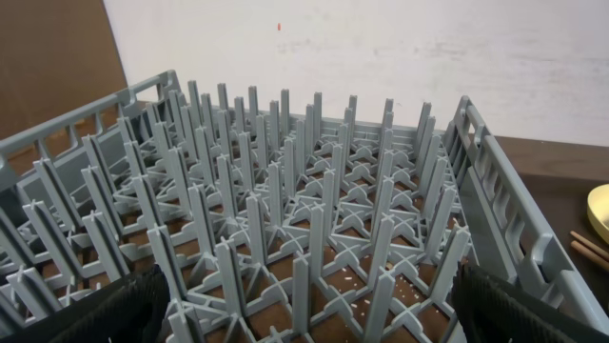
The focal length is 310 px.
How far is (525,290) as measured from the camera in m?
0.223

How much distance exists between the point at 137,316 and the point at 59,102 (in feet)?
2.022

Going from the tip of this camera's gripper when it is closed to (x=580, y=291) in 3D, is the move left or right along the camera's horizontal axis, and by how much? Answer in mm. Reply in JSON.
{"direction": "right", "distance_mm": 153}

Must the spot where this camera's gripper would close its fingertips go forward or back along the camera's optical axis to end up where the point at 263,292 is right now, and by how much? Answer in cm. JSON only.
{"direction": "forward", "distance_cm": 16.2}

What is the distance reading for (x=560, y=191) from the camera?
1.392ft

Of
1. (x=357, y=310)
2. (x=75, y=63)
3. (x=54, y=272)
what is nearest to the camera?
(x=357, y=310)

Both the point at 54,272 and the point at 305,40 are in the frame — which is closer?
the point at 54,272

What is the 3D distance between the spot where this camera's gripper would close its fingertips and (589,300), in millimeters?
171

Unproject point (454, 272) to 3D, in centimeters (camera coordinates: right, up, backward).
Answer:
(11.9, -8.2, -24.8)

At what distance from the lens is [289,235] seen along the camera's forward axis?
1.053 feet

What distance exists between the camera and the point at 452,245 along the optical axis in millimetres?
232

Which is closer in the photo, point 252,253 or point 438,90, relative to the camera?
point 252,253

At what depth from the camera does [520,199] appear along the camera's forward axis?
24.4 centimetres

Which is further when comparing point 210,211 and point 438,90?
point 438,90

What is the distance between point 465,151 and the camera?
15.56 inches

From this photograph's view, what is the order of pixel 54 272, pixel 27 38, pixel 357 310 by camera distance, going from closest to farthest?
pixel 357 310 < pixel 54 272 < pixel 27 38

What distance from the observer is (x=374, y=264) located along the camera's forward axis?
26.0 cm

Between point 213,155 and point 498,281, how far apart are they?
1.381 ft

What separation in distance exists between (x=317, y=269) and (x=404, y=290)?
0.082m

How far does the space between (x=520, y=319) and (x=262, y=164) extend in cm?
38.9

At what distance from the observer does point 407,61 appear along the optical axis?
1.752 ft

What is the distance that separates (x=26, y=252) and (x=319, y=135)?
0.385 meters

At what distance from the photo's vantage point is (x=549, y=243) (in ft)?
0.678

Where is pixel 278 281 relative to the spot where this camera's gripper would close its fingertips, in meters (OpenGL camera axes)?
(-0.024, -0.062, -0.175)

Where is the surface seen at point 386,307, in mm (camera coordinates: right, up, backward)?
(54, -92, -208)

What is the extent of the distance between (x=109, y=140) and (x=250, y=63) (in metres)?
0.285

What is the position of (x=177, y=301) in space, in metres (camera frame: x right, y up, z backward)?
(-0.098, -0.098, -0.232)
